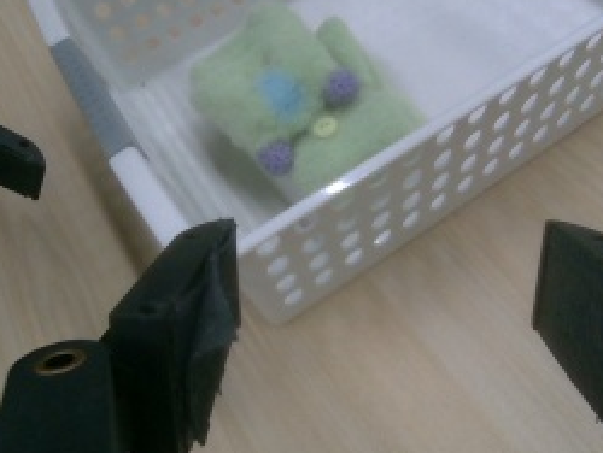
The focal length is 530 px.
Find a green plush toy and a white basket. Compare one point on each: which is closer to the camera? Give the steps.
Green plush toy: pixel (288, 90), depth ≈ 23.6 cm
White basket: pixel (514, 22), depth ≈ 31.3 cm
Comparison: 23.6 < 31.3
Closer to the camera: green plush toy
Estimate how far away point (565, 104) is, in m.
0.23
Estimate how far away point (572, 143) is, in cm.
26.4
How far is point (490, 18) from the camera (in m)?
0.32
